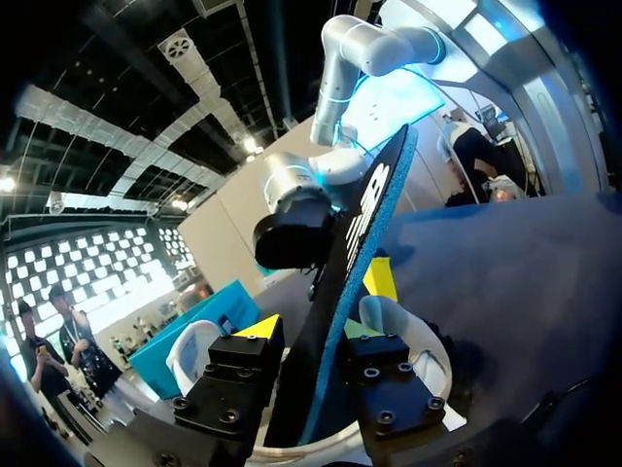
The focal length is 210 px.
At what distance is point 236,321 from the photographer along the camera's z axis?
0.477 meters

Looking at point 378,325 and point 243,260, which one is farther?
point 243,260

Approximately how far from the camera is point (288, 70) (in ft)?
13.621

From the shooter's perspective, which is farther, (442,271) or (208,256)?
(208,256)

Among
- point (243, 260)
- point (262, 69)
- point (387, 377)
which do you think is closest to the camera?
point (387, 377)

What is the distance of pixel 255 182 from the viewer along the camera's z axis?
2290mm

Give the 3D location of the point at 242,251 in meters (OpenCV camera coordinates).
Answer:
(-0.834, 0.165, 2.463)

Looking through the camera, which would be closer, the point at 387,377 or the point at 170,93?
the point at 387,377

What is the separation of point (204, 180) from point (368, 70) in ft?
25.432

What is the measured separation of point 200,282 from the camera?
12.233 feet

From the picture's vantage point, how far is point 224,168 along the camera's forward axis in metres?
6.884

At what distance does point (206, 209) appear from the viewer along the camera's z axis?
7.921 feet

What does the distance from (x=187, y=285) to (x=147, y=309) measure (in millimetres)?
3496

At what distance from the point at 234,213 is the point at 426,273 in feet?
7.864

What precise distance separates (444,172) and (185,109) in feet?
18.458

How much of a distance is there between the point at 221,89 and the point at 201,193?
14.285 ft

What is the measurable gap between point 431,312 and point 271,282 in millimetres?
1639

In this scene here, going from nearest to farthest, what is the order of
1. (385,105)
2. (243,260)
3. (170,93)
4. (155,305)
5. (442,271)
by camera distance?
(442,271), (385,105), (243,260), (170,93), (155,305)

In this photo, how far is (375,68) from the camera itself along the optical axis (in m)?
0.317

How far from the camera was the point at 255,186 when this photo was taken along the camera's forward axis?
2.298 meters

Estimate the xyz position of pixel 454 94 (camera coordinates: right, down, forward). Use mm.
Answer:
(2109, -2088, 1869)

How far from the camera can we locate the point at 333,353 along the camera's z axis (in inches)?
3.04

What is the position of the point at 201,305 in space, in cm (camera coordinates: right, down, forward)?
(-40.2, 24.8, 66.2)
